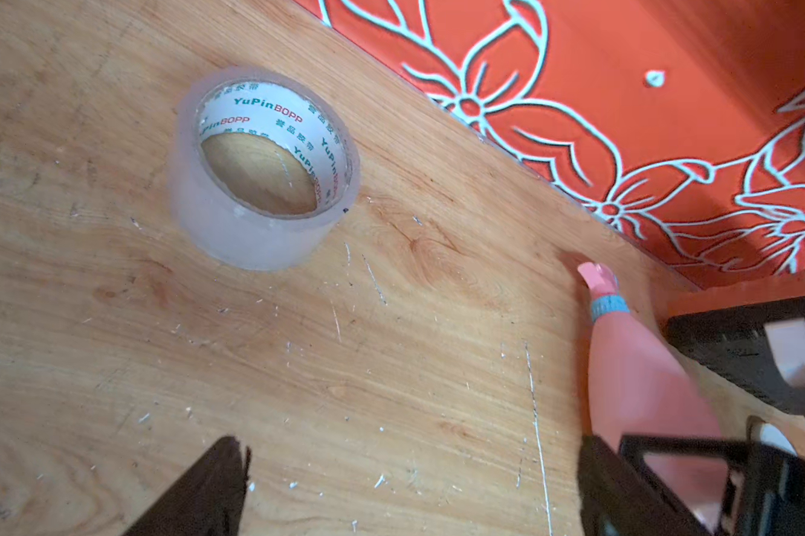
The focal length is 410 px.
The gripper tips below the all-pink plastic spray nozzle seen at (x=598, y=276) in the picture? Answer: Yes.
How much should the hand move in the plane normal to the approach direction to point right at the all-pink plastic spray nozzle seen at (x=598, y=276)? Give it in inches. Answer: Right 6.8 in; down 4.9 in.
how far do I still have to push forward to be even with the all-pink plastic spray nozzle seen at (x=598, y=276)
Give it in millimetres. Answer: About 259 mm.
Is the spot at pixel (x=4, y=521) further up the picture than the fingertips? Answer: No.
